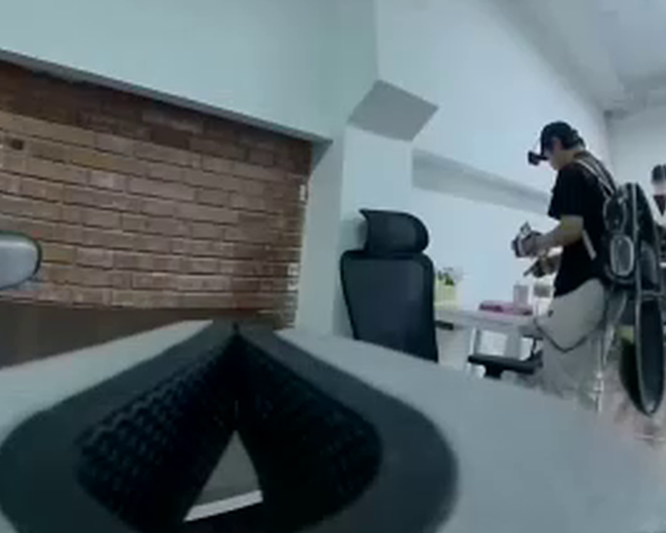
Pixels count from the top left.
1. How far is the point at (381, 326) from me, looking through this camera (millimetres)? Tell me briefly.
The point at (381, 326) is at a depth of 1392mm.
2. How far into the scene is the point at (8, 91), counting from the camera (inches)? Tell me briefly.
The point at (8, 91) has a depth from the camera of 29.1in.
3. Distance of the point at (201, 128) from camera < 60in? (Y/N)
Y.
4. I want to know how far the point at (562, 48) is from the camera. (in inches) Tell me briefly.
Looking through the camera, the point at (562, 48) is about 137.8in away.
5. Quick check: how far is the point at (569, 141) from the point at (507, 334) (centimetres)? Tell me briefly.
A straight line from the point at (569, 141) to the point at (507, 334) would be 92.8cm long.
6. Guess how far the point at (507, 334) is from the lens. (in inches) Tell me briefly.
The point at (507, 334) has a depth from the camera of 70.5in.
